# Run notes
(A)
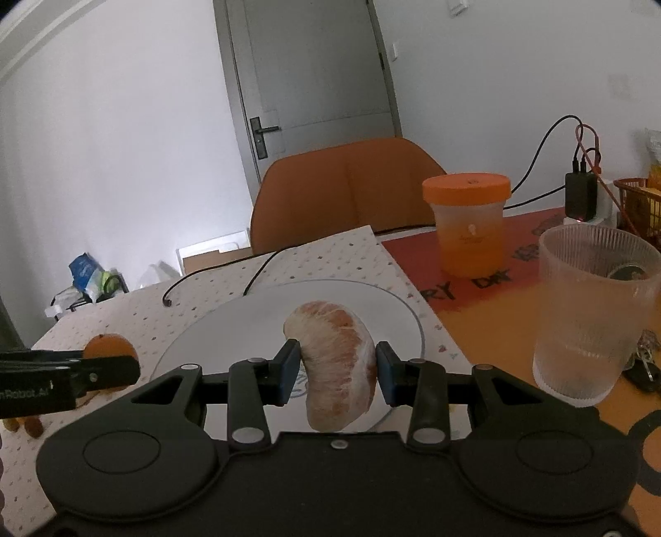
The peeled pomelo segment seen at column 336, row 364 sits 0.12 meters from the camera.
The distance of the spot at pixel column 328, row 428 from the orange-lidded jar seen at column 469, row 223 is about 0.26 meters.
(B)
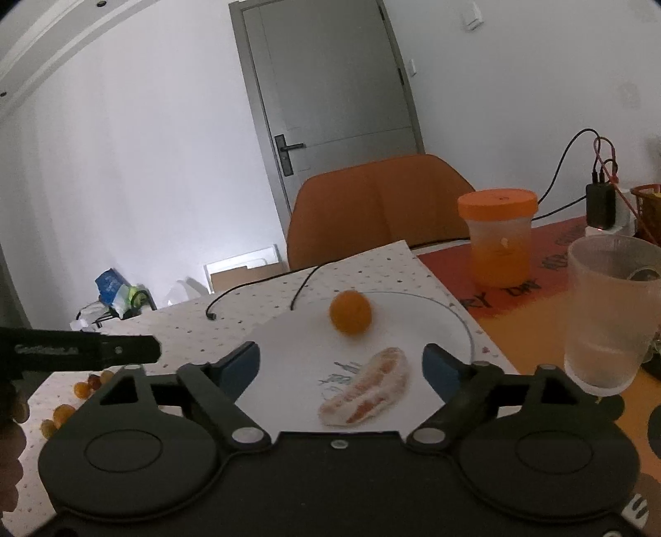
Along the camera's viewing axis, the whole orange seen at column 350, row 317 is 0.30 meters out.
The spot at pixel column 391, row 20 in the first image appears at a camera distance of 1.19 meters.
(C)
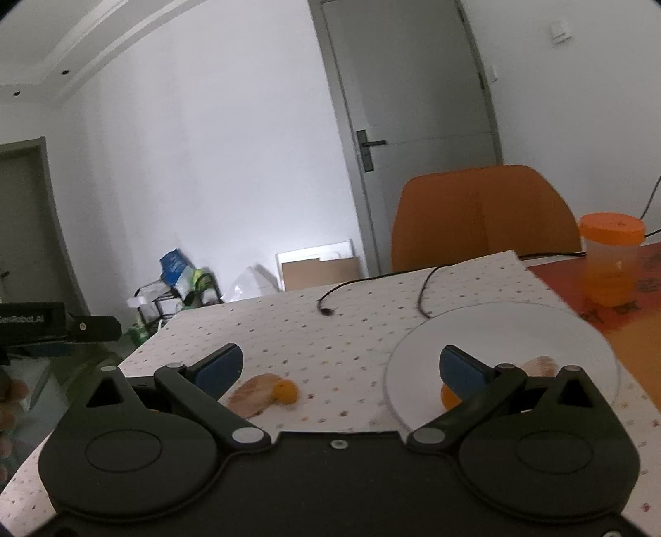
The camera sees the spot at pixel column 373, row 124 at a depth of 1.56 meters.
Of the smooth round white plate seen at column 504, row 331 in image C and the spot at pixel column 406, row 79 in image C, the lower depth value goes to the smooth round white plate seen at column 504, row 331 in image C.
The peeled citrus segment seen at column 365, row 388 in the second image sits 0.21 meters from the camera.
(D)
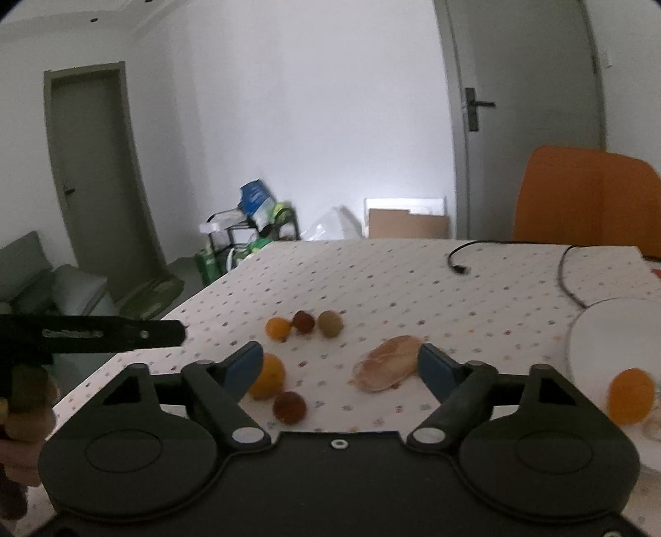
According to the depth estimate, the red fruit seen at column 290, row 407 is 0.22 meters from the camera.
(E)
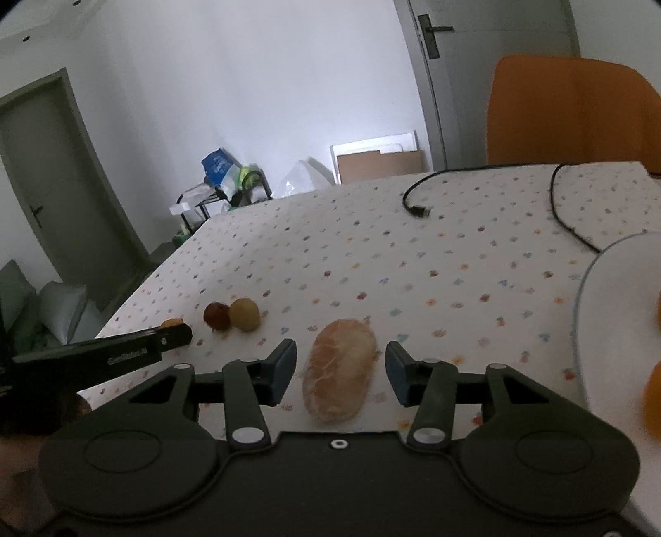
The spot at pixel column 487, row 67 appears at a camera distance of 1.11 meters.
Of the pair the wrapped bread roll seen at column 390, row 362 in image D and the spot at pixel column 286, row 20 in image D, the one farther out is the spot at pixel column 286, row 20 in image D.
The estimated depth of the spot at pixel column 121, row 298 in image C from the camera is 2.18 meters.
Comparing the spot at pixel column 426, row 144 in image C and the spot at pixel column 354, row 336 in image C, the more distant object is the spot at pixel column 426, row 144 in image C.
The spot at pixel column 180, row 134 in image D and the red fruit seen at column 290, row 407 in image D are 2.55 meters apart.
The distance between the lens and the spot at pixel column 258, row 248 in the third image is 1.89 meters.
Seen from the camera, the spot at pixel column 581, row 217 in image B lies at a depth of 0.49 meters.
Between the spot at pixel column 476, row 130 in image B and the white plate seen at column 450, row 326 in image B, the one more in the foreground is the white plate seen at column 450, row 326 in image B.
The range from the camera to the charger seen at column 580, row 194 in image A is 0.33 meters.
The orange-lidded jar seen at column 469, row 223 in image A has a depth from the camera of 0.30 meters.
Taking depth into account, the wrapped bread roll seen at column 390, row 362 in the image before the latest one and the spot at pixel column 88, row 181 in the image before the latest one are 2.73 meters apart.
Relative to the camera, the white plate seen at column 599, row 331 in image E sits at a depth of 0.11 meters.
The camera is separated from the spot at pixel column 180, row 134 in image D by 2.07 meters.
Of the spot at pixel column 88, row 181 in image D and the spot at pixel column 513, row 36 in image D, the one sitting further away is the spot at pixel column 88, row 181 in image D.
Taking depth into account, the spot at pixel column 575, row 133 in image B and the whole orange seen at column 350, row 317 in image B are 0.74 meters apart.
